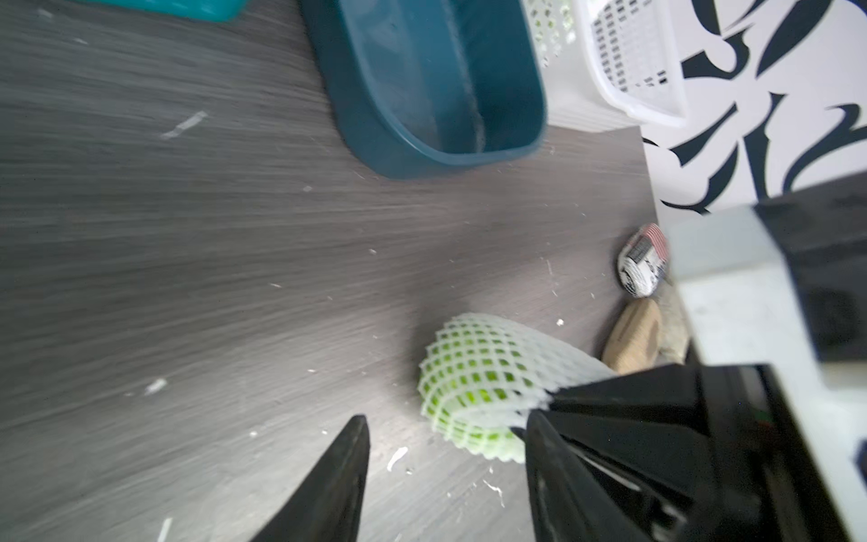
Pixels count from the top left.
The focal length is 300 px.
- How far from the tips of my gripper is the dark blue tub at <429, 68>?
a) 10.0 inches
b) 5.4 inches
- a)
